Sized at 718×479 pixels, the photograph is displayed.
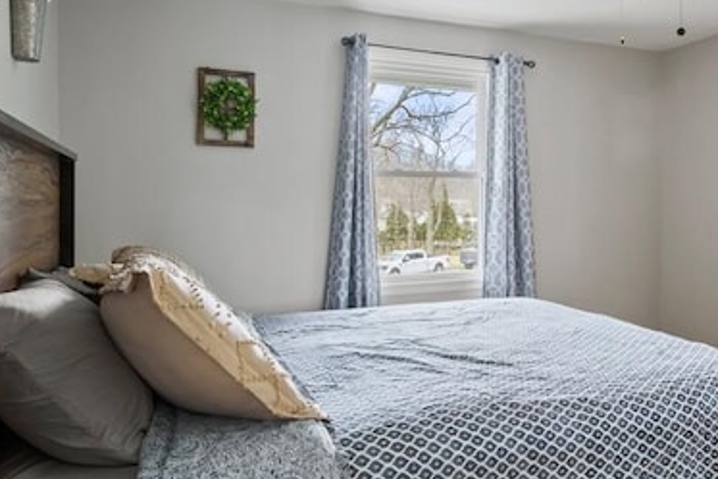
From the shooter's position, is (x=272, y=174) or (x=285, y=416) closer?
(x=285, y=416)

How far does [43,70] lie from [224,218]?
1.16 m

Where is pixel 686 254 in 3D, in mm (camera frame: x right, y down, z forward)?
(2503, 120, 4393)

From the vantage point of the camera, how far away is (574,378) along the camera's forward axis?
5.93ft

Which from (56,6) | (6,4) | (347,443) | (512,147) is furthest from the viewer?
(512,147)

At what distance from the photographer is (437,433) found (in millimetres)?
1486

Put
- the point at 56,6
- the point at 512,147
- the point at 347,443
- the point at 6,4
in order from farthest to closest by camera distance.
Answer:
the point at 512,147, the point at 56,6, the point at 6,4, the point at 347,443

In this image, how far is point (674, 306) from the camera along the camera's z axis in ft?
14.8

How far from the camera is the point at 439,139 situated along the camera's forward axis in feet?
13.7

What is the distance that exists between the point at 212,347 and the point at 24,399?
35 cm

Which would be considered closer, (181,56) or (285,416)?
(285,416)

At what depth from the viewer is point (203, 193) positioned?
3.67 m

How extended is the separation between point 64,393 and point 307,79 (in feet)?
9.29

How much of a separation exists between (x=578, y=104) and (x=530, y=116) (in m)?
0.45

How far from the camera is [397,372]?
6.47ft

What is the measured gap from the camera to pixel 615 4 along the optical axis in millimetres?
3487

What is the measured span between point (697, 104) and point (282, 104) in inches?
119

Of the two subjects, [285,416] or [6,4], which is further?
[6,4]

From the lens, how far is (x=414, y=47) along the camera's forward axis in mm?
3975

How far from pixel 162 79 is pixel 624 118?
3.26 meters

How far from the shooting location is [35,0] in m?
2.24

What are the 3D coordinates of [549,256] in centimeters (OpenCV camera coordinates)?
(140, 13, 434)

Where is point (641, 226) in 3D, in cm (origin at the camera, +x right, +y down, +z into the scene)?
(223, -11, 457)
